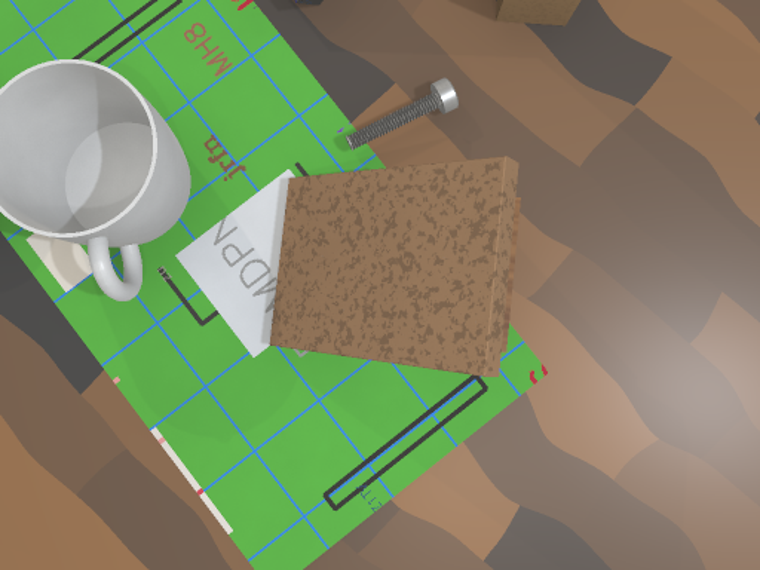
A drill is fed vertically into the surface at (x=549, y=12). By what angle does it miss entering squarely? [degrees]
90 deg.
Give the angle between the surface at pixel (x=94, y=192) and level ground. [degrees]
0 deg.
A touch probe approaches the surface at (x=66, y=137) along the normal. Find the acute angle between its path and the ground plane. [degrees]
8 deg.
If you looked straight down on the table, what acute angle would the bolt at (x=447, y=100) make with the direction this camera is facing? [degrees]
62 deg.
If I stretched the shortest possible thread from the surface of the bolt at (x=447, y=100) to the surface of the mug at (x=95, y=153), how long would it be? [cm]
9.3 centimetres.
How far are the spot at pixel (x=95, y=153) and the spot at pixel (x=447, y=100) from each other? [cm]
21.2 centimetres.
